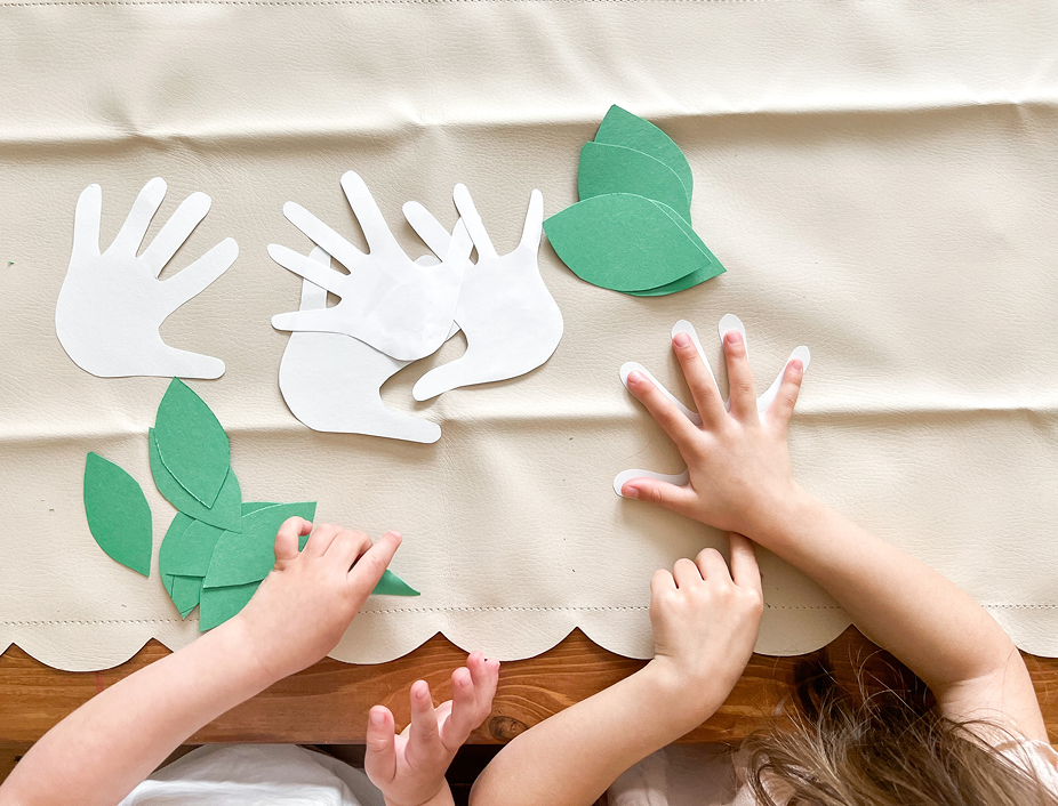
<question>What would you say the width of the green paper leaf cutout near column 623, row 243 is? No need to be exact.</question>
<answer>6 centimeters</answer>
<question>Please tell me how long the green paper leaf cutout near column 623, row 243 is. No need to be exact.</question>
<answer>11 centimeters</answer>
